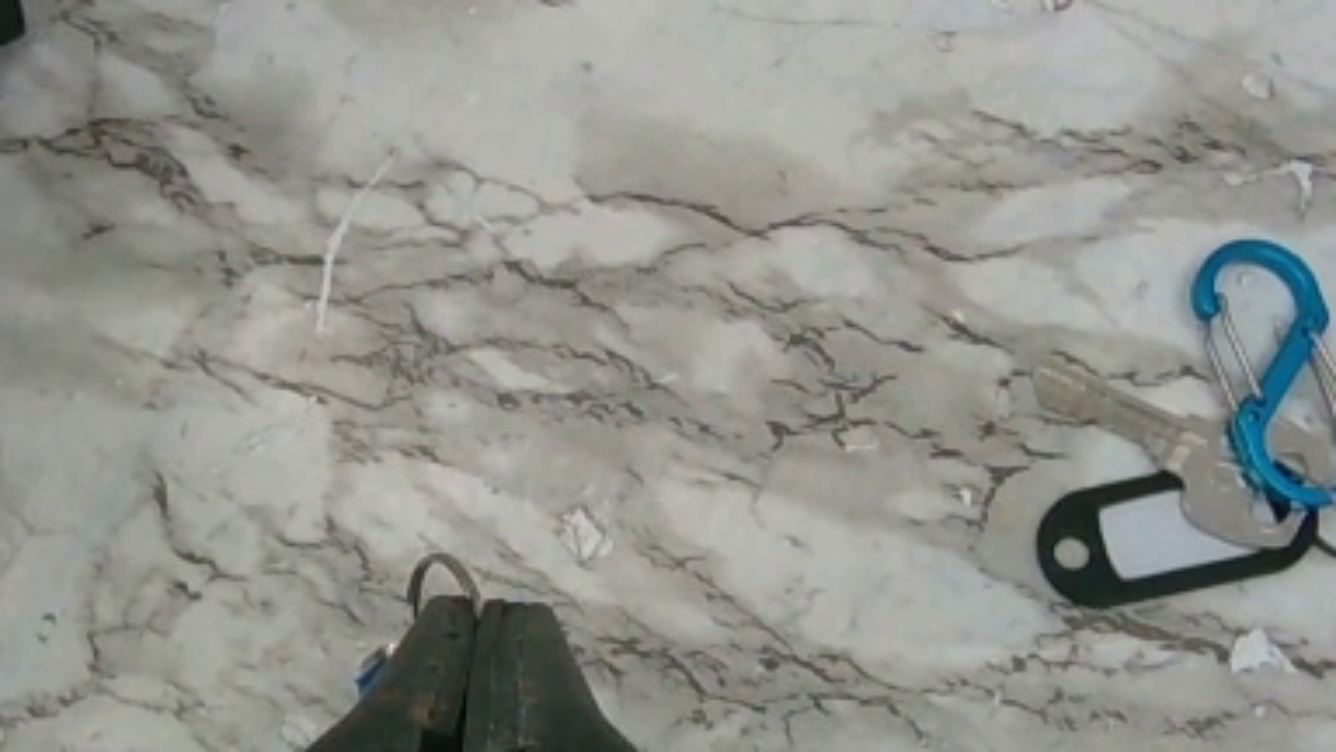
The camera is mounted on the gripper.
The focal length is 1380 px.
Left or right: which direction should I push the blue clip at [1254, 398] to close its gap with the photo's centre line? Left
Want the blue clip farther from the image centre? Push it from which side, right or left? Left
